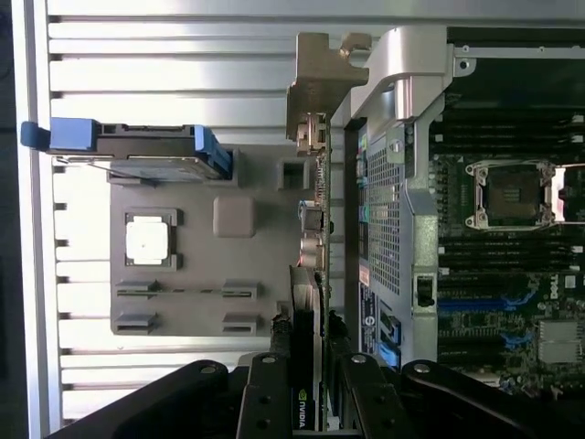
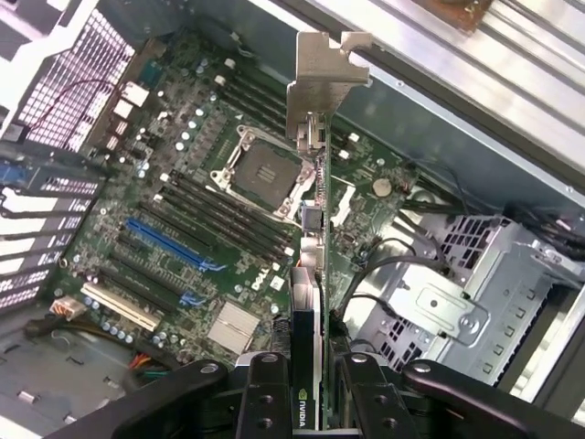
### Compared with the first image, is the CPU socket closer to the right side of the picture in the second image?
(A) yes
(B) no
B

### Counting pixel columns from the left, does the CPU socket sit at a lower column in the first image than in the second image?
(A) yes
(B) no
B

